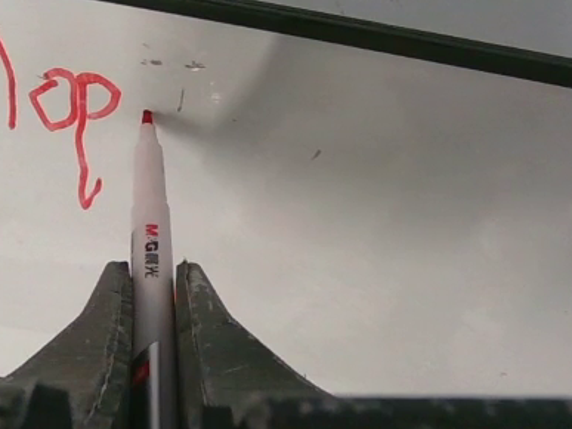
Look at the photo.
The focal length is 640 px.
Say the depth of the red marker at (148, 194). 157 mm
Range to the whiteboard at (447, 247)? 207 mm
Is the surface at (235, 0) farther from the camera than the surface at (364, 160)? Nope
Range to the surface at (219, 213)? 206 mm
